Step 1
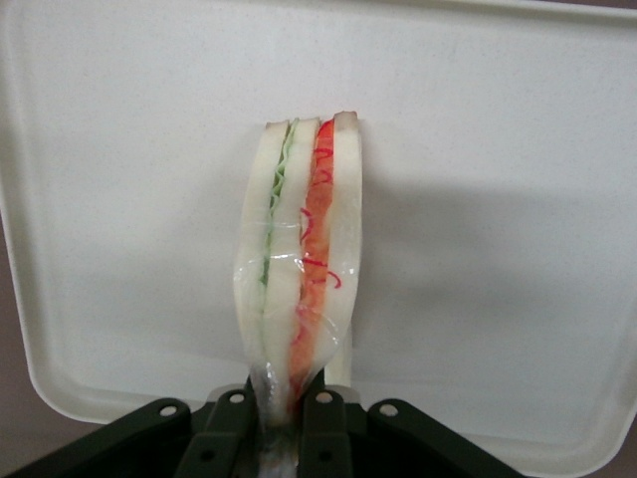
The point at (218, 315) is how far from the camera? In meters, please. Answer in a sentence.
Its depth is about 0.238 metres.
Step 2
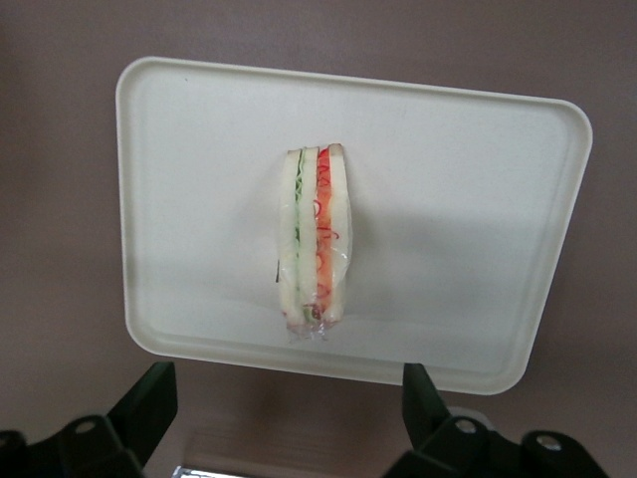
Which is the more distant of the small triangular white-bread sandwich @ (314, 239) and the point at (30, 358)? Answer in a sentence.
The point at (30, 358) is more distant.
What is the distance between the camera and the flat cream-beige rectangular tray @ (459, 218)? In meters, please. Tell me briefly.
0.324 metres.
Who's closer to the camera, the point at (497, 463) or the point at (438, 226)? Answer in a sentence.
That's the point at (497, 463).
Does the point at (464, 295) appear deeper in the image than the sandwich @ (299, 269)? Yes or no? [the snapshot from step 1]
Yes
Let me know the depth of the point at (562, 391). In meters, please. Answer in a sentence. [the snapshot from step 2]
I'd say 0.365 metres.
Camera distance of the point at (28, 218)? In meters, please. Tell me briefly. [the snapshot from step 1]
Somewhere near 0.224 metres.
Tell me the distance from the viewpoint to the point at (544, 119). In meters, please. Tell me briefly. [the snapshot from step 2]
0.298 metres, roughly.
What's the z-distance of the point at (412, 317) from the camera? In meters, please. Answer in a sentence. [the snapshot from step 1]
It's 0.229 metres away.
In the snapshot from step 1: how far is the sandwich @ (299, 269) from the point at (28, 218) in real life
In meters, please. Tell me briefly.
Roughly 0.188 metres in a straight line.
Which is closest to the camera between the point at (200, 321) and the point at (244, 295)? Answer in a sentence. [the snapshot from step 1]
The point at (244, 295) sits closer.
